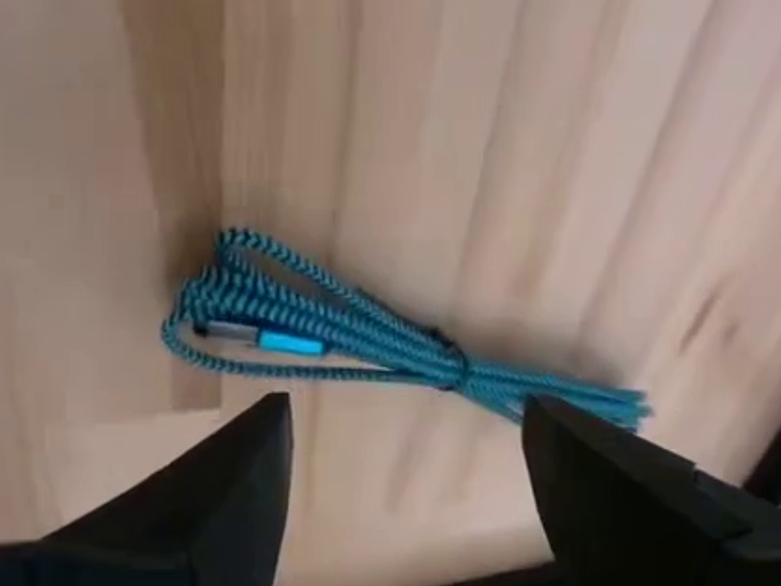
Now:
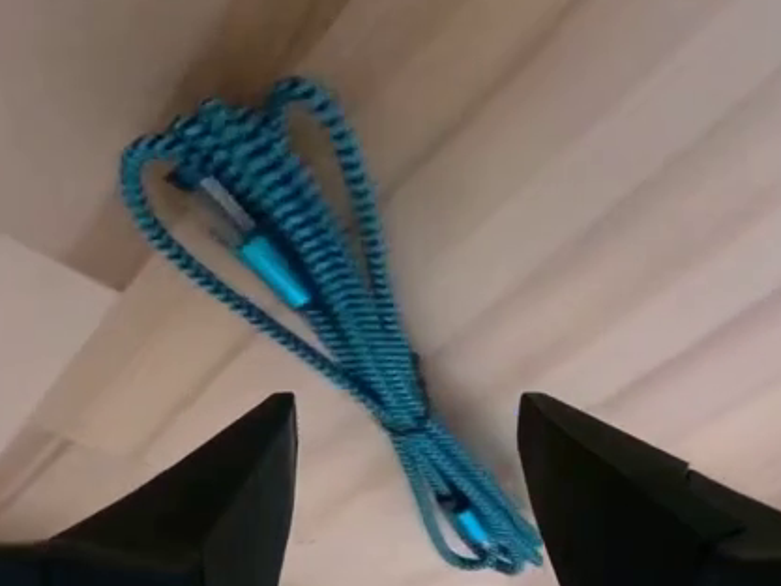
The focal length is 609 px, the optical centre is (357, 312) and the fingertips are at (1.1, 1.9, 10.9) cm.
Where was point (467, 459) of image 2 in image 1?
[529, 377]
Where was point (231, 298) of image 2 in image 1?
[282, 371]
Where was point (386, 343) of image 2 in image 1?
[393, 338]
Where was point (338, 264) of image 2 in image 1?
[319, 317]
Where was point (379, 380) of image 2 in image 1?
[409, 364]
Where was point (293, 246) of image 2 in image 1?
[285, 325]
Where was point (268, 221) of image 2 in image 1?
[262, 322]
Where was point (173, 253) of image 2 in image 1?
[229, 368]
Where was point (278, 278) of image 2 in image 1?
[295, 345]
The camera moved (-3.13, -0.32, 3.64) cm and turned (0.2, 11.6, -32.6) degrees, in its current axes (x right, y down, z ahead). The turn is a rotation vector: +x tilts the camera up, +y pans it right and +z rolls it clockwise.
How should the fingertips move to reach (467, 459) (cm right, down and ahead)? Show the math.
Match in image 1: (529, 377)
Lens distortion: small
Corrected for the turn = (529, 377) rotated by (-0.2, -11.6, 32.6) degrees = (348, 424)
Parallax in x = 348 - 467 = -119 px
Pixels from centre = 348 - 357 = -9 px
Depth = (focal length × move right - pixels from centre × move ahead) / parallax = (609 × (-3.13) - (-9) × 3.64) / (-119) = (-1906.17 - (-32.76)) / (-119) = -1873.41 / (-119) = 15.7 cm
Right of the camera = (x - centre x) × depth / focal length = (467 - 357) × 15.7 / 609 = 2.8 cm
Down from the camera = (y - centre y) × depth / focal length = (459 - 312) × 15.7 / 609 = 3.8 cm
From the fingertips = (right, down, depth) - fingertips = (2.8, 3.8, 15.7) - (1.1, 1.9, 10.9) = (1.7, 1.9, 4.8) cm
Would closing now pinch that exact spot? no
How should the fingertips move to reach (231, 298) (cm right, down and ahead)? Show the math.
Match in image 1: (282, 371)
Lens distortion: small
Corrected for the turn = (282, 371) rotated by (-0.2, -11.6, 32.6) degrees = (136, 288)
Parallax in x = 136 - 231 = -95 px
Pixels from centre = 136 - 357 = -221 px
Depth = (focal length × move right - pixels from centre × move ahead) / parallax = (609 × (-3.13) - (-221) × 3.64) / (-95) = (-1906.17 - (-804.44)) / (-95) = -1101.73 / (-95) = 11.6 cm
Right of the camera = (x - centre x) × depth / focal length = (231 - 357) × 11.6 / 609 = -2.4 cm
Down from the camera = (y - centre y) × depth / focal length = (298 - 312) × 11.6 / 609 = -0.3 cm
From the fingertips = (right, down, depth) - fingertips = (-2.4, -0.3, 11.6) - (1.1, 1.9, 10.9) = (-3.5, -2.2, 0.7) cm
Would closing now pinch that exact spot? maybe
